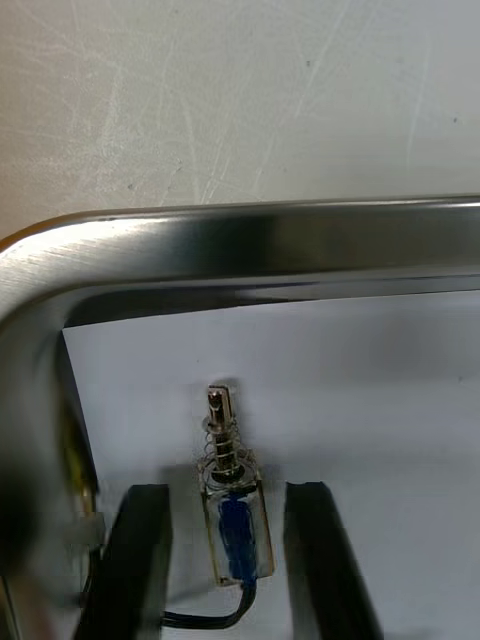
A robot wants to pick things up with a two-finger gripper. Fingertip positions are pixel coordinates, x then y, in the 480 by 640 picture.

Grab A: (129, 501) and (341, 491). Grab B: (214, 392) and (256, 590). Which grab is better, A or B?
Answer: A

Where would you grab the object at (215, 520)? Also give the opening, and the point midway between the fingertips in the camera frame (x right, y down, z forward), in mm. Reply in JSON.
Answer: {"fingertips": [[164, 516], [311, 510]], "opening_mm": 40, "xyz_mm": [2, 56, 107]}

